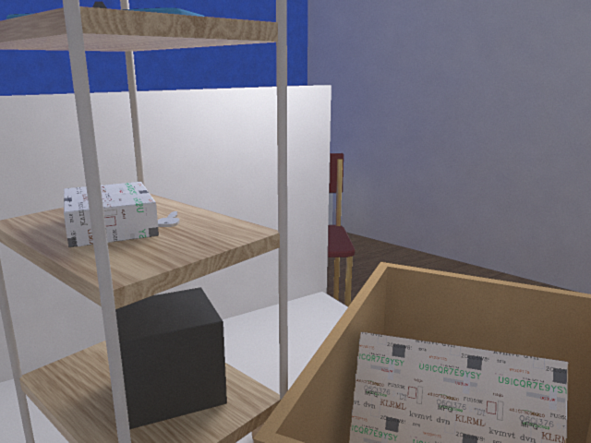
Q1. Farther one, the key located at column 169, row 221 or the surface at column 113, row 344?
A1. key located at column 169, row 221

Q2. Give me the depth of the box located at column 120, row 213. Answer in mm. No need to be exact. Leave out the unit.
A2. 402

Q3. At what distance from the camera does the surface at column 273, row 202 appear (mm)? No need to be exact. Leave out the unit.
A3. 1009

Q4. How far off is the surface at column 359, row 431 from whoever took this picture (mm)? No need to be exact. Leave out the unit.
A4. 539

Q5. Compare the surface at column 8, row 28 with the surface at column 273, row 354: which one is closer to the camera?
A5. surface at column 8, row 28

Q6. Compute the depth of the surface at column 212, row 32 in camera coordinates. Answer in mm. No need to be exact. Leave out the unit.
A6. 336

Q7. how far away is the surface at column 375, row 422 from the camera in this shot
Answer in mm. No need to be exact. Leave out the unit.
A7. 535

